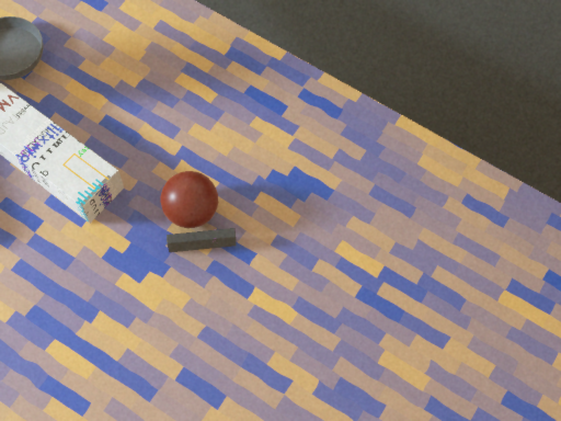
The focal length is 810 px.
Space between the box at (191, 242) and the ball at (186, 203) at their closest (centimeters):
0.6 centimeters
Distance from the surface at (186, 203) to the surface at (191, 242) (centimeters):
5.0 centimeters
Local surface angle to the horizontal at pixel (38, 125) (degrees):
0°
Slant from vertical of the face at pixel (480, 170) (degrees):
90°
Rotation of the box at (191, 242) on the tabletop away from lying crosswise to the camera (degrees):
7°
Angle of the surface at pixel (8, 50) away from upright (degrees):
90°
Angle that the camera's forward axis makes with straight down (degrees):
24°
